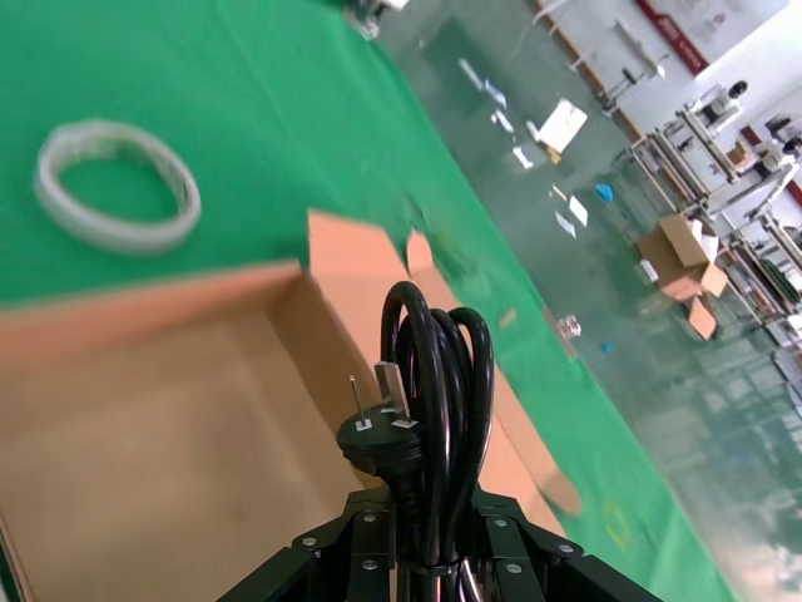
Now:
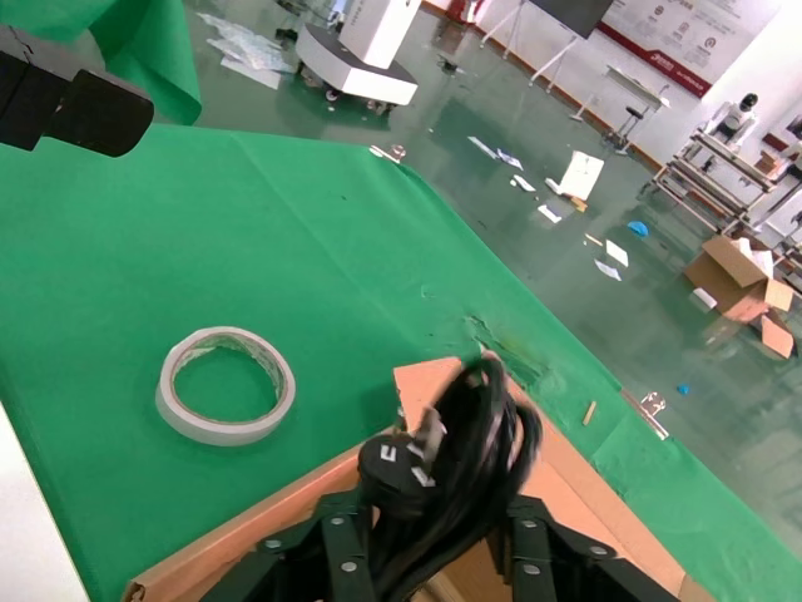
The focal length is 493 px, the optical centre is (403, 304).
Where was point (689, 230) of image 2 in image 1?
[652, 205]
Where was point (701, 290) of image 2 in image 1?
[647, 262]
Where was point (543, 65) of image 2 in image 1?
[551, 4]
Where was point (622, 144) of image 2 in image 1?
[609, 107]
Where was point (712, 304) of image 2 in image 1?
[653, 277]
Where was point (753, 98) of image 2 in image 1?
[743, 86]
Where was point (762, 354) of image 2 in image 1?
[685, 332]
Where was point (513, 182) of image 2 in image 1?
[493, 117]
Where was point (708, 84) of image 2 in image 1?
[706, 63]
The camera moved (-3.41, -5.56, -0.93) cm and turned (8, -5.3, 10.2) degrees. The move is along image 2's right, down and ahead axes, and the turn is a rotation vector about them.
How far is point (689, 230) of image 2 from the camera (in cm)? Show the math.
Same point in image 1: (652, 205)
Lens distortion: small
Corrected for the turn = (652, 205) rotated by (-8, 5.3, -10.2) degrees = (688, 224)
Shift in y = 224 - 230 = -6 px, too small to triangulate
Depth ≈ 505.5 cm
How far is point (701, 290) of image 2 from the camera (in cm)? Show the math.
Same point in image 1: (647, 262)
Lens distortion: small
Corrected for the turn = (647, 262) rotated by (-8, 5.3, -10.2) degrees = (698, 282)
Shift in y = 282 - 290 = -8 px, too small to triangulate
Depth ≈ 360.3 cm
